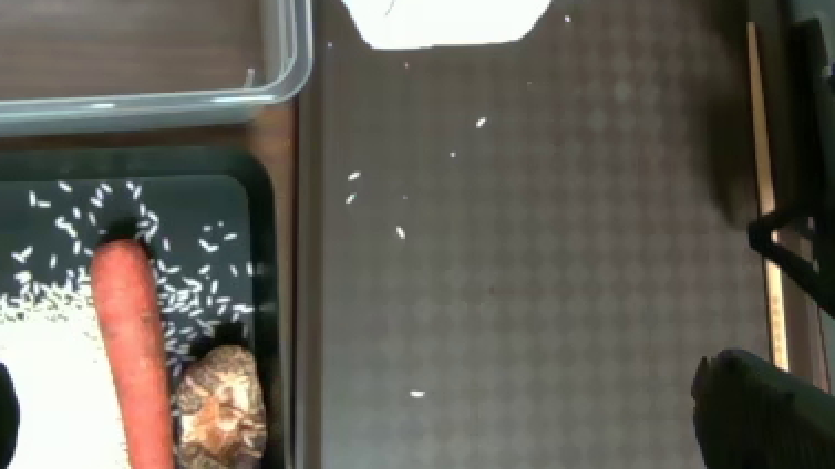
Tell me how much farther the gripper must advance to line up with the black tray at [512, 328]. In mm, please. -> That'd be 234 mm.
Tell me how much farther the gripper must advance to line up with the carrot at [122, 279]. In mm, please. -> That'd be 198 mm.
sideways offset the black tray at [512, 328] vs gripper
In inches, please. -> Just about 3.3 in to the right.
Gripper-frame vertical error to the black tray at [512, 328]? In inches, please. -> Shift 7.6 in down.
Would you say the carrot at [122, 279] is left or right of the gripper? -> Left, as far as I can tell.
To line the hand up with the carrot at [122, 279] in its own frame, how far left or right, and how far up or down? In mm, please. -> It's 108 mm to the left and 133 mm down in the gripper's frame.
